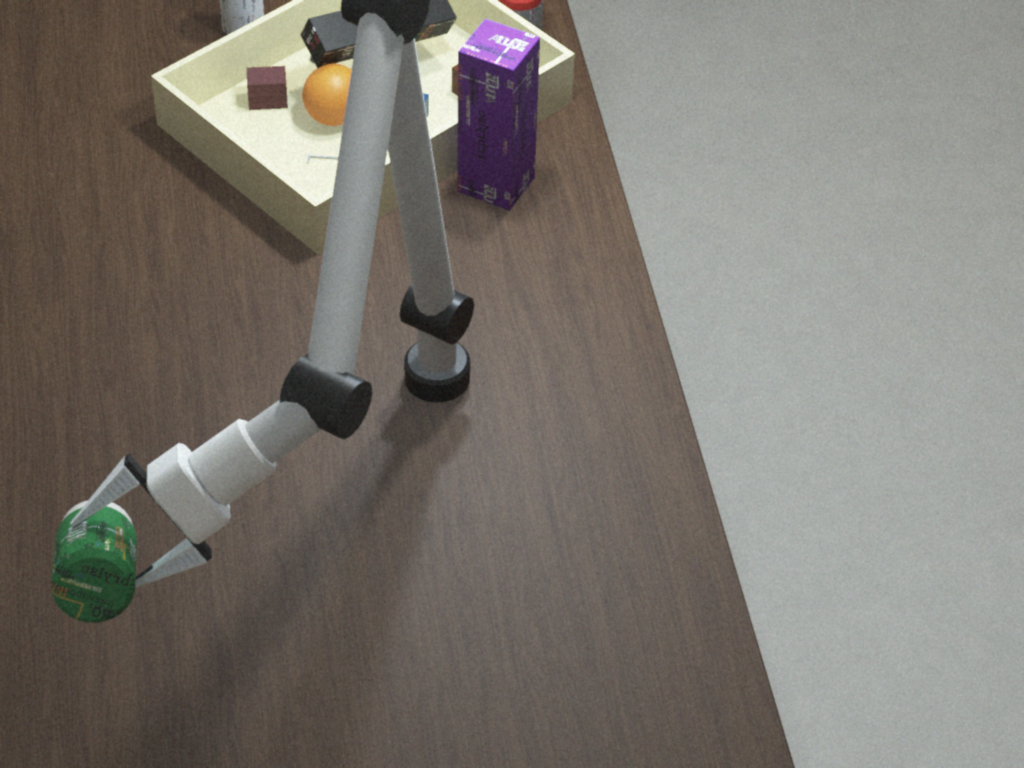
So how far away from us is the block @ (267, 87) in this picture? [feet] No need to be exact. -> roughly 9 feet
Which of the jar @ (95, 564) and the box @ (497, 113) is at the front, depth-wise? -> the jar
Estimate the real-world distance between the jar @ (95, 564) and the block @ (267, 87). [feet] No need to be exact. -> roughly 3 feet
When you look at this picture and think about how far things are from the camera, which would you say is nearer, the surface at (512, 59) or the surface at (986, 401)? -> the surface at (512, 59)
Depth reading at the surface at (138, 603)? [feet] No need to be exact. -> roughly 7 feet
